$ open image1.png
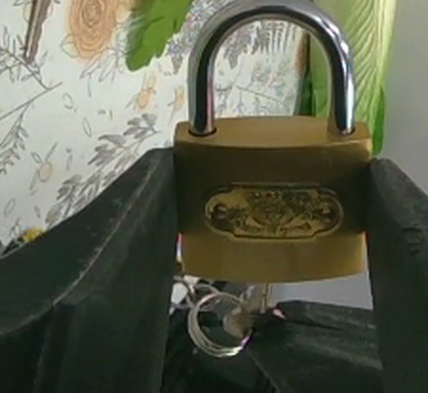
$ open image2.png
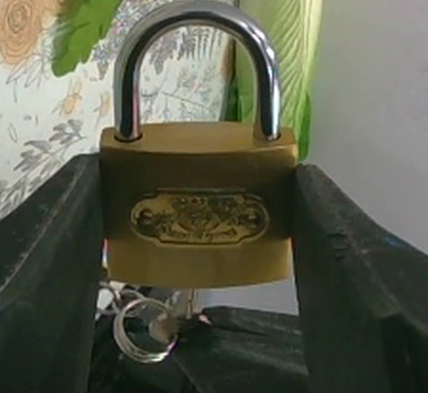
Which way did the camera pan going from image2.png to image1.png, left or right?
Left
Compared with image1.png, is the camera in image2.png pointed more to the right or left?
Right
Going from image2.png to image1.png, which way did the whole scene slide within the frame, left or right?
Right
